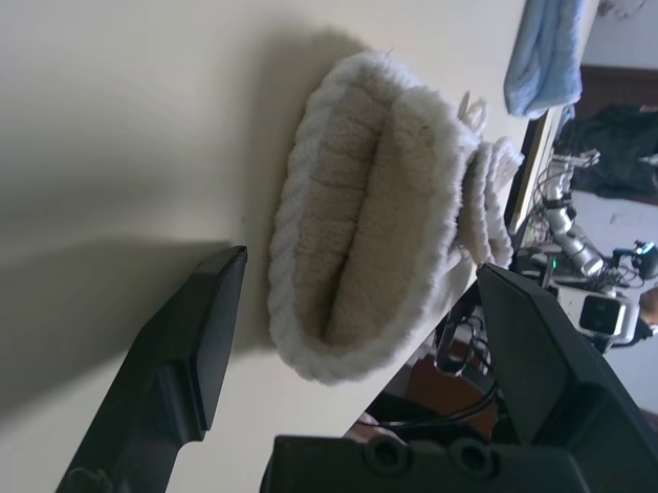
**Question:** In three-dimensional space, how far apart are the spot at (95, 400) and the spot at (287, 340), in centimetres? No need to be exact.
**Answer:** 7 centimetres

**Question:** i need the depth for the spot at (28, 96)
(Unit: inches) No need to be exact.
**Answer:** 3 inches

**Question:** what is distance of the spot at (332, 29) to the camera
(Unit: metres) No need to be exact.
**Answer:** 0.16 metres

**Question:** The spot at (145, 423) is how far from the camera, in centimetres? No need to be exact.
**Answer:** 7 centimetres

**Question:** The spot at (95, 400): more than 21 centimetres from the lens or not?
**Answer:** no

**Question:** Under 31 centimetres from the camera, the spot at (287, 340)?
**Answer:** yes

